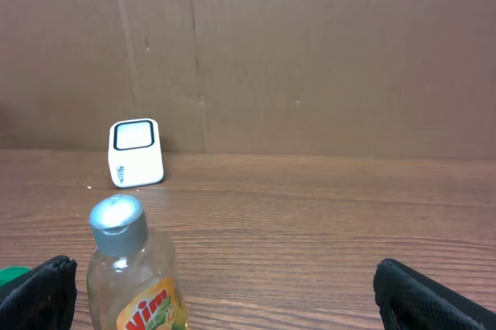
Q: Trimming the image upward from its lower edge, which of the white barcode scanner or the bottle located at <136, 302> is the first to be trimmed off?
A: the bottle
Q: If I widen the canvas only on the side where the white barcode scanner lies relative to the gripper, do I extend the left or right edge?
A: left
